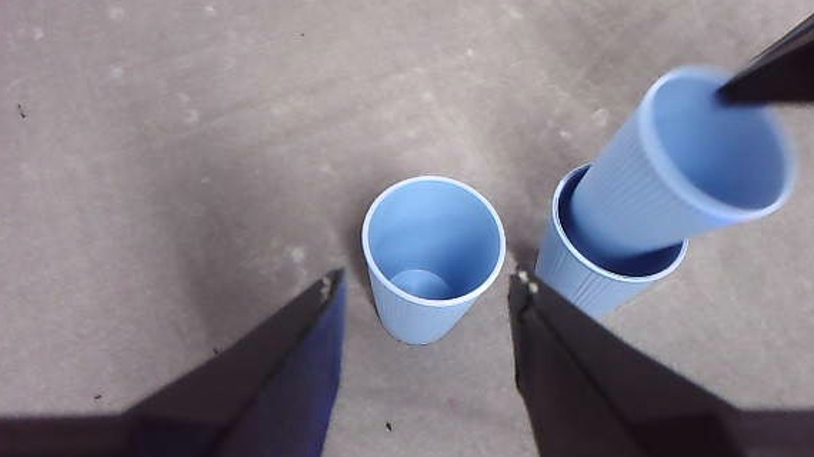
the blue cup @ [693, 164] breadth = 3 inches.
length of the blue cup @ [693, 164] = 5 inches.
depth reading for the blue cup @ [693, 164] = 15 inches.
